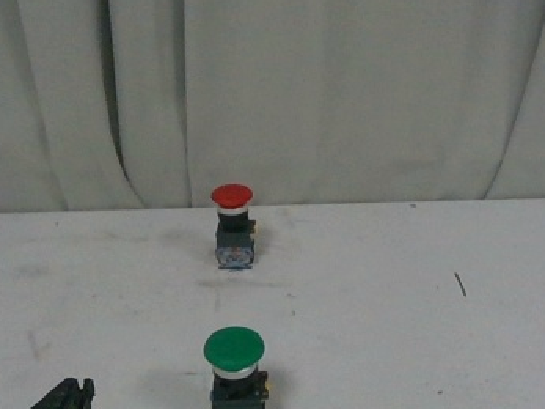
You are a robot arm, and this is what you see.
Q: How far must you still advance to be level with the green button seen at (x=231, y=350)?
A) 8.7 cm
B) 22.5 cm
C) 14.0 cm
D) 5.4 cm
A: B)
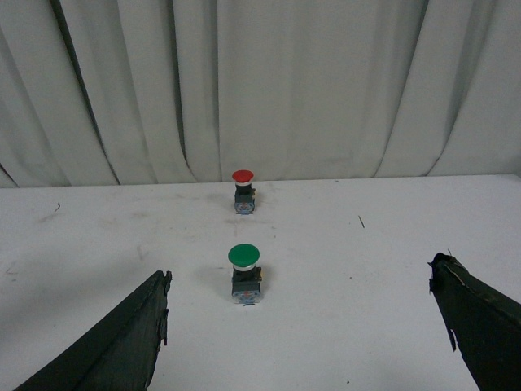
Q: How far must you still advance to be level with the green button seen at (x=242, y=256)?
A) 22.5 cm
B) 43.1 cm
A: A)
